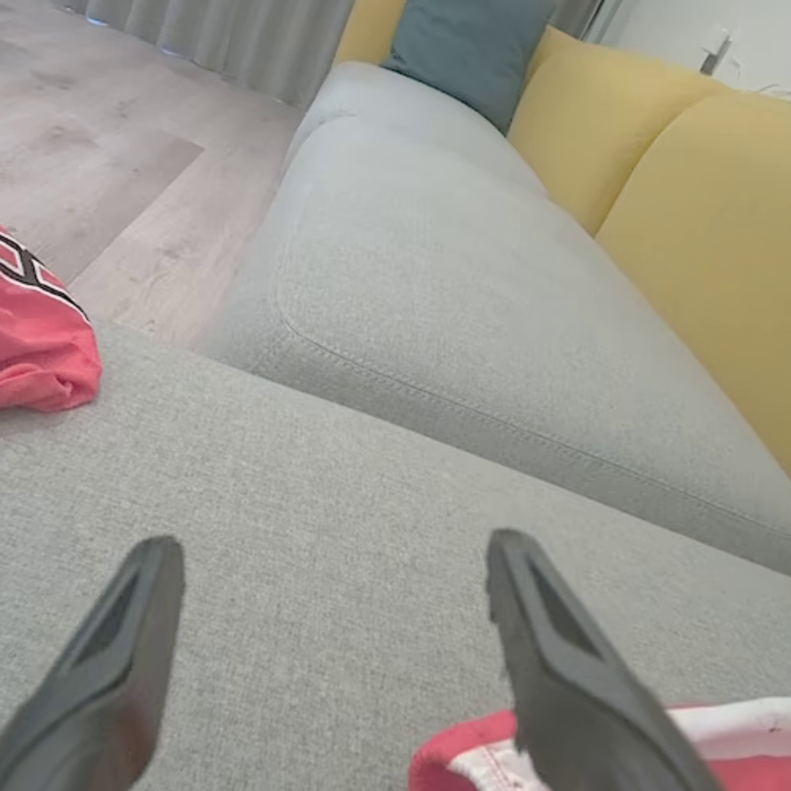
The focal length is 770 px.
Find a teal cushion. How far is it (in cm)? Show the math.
Position in the image: (475, 18)
Edge pixels: (408, 1), (526, 65)
Size in the image = √((526 − 408)² + (65 − 1)²) = 134 px
Physical size ≈ 42.8 cm
Distance = focal length × physical size ÷ size in the image = 770 × 42.8 ÷ 134 = 245.9 cm
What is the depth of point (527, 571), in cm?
9.5
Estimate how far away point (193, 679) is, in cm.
22.5
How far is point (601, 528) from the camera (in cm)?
41.7
